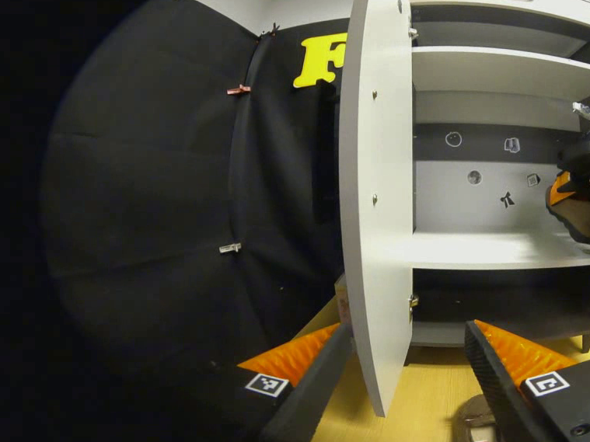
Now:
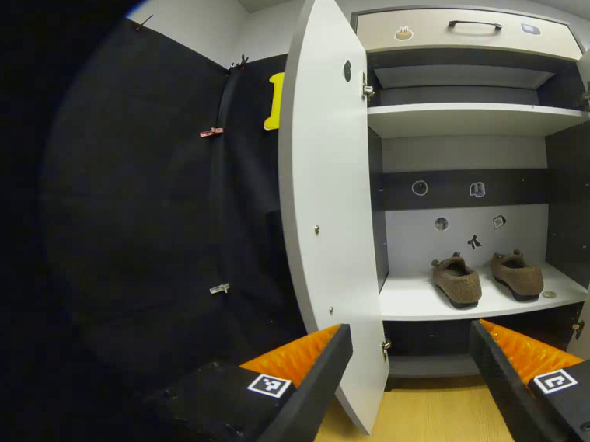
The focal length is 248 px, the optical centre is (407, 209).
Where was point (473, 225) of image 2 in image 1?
[507, 182]
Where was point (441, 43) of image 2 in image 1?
[482, 2]
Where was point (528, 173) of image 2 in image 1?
[561, 134]
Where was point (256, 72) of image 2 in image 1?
[287, 38]
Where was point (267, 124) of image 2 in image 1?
[296, 82]
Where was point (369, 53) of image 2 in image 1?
[413, 5]
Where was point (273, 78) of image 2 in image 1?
[305, 42]
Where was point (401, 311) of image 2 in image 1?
[433, 260]
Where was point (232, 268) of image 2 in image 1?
[245, 227]
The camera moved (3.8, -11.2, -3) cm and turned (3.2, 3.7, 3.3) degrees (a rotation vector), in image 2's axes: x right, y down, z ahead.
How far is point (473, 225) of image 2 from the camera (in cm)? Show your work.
Match in image 1: (507, 182)
Lens distortion: too large to triangulate
Depth by eye: about 68.4 cm
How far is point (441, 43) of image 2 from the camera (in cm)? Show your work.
Match in image 1: (482, 2)
Lens distortion: too large to triangulate
Depth by eye: about 39.2 cm
